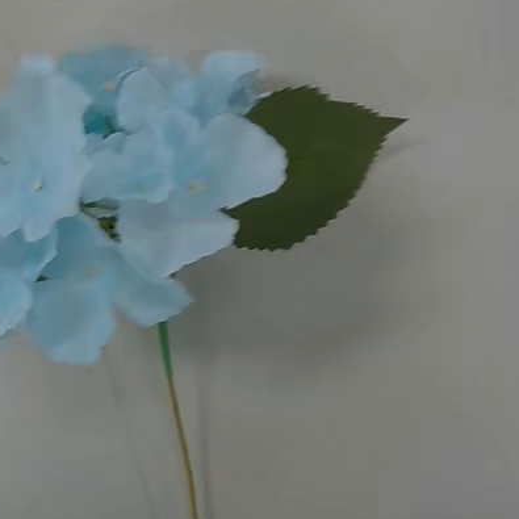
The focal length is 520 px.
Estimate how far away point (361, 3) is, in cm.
23.4
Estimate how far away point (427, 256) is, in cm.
23.8
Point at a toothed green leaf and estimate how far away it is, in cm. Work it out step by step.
Pixel: (308, 164)
Endpoints: (279, 248), (332, 100)
Span in the image = √((332 - 279)² + (248 - 100)²) = 157 px
True span ≈ 7.3 cm
Distance = focal length × true span / span in the image = 520 × 7.3 / 157 = 24.2 cm
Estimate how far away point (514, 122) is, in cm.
22.2
